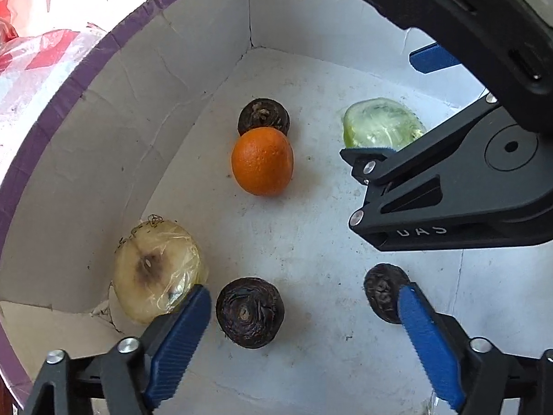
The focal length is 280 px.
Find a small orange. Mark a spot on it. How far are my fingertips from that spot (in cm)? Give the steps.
Where the fingertips would meet: at (305, 288), depth ≈ 13.1 cm
Small orange: at (262, 159), depth ≈ 15.8 cm
Ahead = object depth - fingertip depth = 15.8 - 13.1 = 2.7 cm
Right of the fingertips ≈ -2.5 cm
Down from the fingertips ≈ -6.6 cm
Straight-line distance = √(ahead² + right² + down²) = √(2.7² + (-2.5)² + (-6.6)²) = 7.6 cm
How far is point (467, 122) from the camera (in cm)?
8.8
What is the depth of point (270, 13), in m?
0.211
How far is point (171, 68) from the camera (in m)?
0.149
